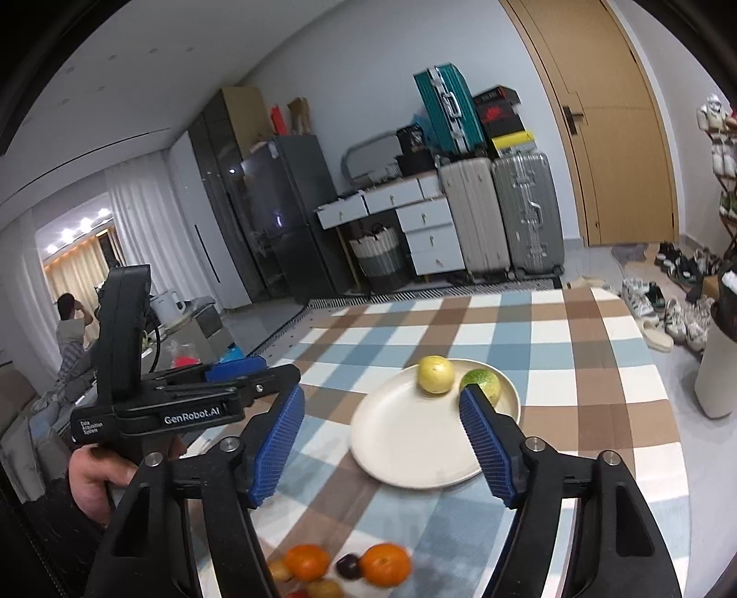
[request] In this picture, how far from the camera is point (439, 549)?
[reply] The depth is 0.179 m.
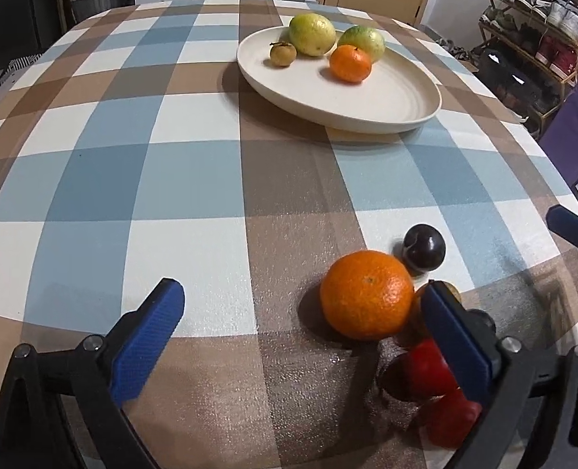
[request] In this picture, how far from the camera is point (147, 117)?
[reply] The depth is 0.196 m.
